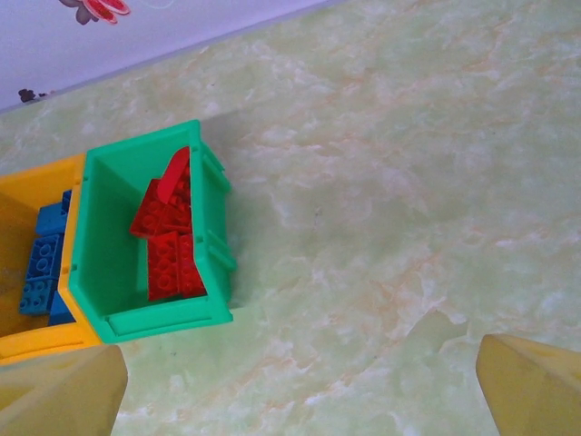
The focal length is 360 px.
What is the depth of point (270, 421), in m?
0.284
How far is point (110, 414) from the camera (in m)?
0.088
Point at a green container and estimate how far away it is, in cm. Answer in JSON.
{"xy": [107, 283], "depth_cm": 31.8}
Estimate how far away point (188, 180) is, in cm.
34.7
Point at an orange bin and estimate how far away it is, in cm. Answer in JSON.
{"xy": [29, 190], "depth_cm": 37.0}
